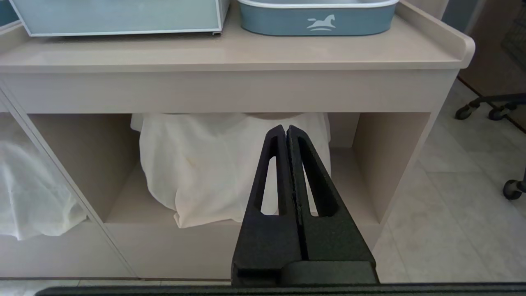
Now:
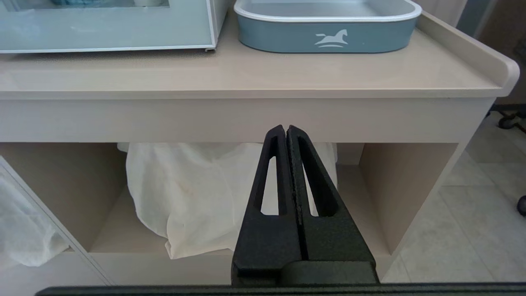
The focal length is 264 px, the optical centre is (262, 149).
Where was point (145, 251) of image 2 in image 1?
[155, 222]
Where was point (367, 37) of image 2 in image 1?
[352, 21]
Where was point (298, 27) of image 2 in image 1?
[293, 13]
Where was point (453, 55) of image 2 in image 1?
[426, 37]
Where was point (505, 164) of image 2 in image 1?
[493, 152]
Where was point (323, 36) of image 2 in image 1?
[313, 20]
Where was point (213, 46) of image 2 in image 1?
[220, 29]
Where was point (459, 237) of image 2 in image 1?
[447, 218]
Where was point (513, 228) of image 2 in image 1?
[498, 210]
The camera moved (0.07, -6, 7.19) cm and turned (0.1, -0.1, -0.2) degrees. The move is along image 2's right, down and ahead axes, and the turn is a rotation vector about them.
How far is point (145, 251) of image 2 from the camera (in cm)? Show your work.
Same point in image 1: (155, 222)
Lens distortion: small
Without the rotation = (155, 222) rotated by (-0.1, 0.1, 0.2) degrees = (155, 222)
Disparity in y = 222 - 251 = -29 px
Pixels from centre = 222 - 149 = 73 px
Depth = (focal length * move down - pixels from centre * move ahead) / disparity = (264 * (-6) - 73 * 7.19) / (-29) = (-1584 - 524.87) / (-29) = -2108.87 / (-29) = 72.7 cm
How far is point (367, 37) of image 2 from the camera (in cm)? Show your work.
Same point in image 1: (352, 21)
Lens distortion: small
Without the rotation = (352, 21) rotated by (-0.1, 0.1, 0.2) degrees = (353, 22)
Disparity in y = 22 - 37 = -15 px
Pixels from centre = 22 - 149 = -127 px
Depth = (focal length * move down - pixels from centre * move ahead) / disparity = (264 * (-6) - (-127) * 7.19) / (-15) = (-1584 - (-913.13)) / (-15) = -670.87 / (-15) = 44.7 cm
